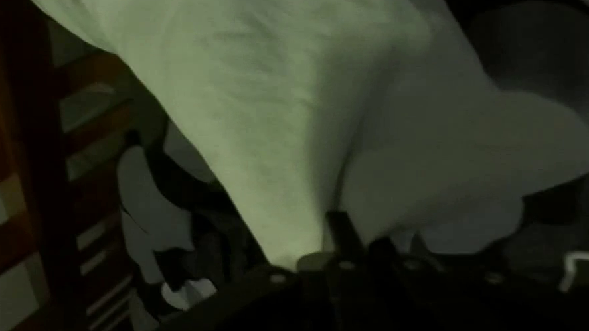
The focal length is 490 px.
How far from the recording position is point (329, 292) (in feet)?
0.372

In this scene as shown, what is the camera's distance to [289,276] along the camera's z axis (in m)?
0.120

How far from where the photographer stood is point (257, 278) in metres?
0.118

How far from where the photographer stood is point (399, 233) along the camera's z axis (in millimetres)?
151

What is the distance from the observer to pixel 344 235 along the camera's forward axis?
14.4 cm

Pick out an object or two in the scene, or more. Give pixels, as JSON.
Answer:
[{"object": "white pillowcase", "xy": [256, 81]}]

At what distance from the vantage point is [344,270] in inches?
4.86

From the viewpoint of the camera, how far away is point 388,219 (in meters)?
0.150

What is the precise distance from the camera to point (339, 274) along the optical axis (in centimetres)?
12.1
